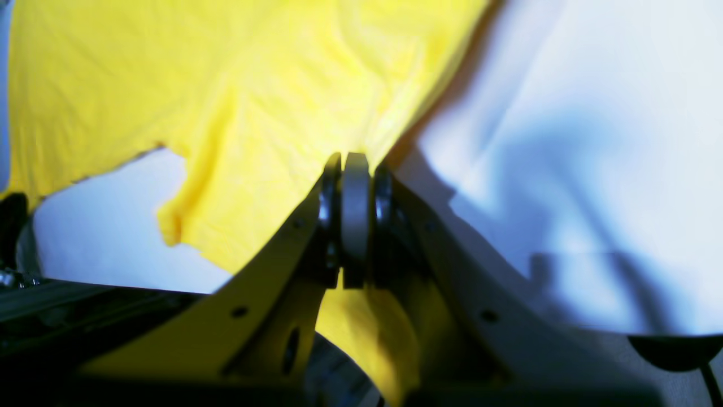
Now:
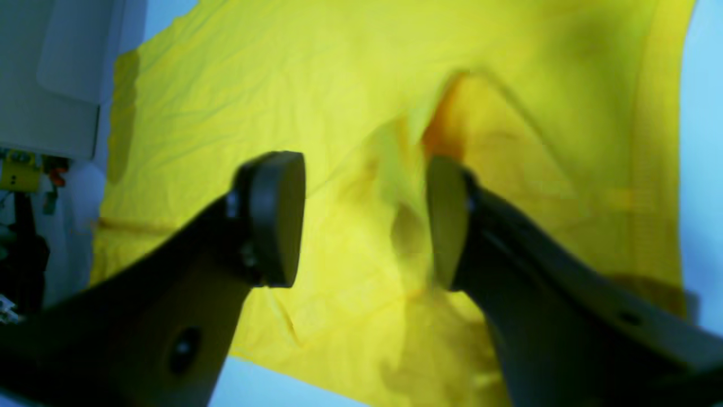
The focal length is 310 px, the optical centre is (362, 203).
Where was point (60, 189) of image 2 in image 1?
out of view
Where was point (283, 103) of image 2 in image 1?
out of view
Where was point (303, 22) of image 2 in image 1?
out of view
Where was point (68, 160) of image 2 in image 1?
out of view
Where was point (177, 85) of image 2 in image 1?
out of view
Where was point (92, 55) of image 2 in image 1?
out of view
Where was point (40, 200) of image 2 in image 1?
out of view
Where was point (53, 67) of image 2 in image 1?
out of view
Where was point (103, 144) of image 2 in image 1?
out of view
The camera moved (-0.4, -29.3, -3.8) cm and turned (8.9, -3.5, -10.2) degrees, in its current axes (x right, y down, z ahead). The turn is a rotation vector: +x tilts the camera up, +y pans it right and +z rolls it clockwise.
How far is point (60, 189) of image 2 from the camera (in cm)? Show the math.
Match in image 1: out of view, so can't triangulate
Depth by eye: about 69.2 cm
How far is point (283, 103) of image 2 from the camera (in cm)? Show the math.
Match in image 1: out of view, so can't triangulate
Depth by eye: about 30.0 cm
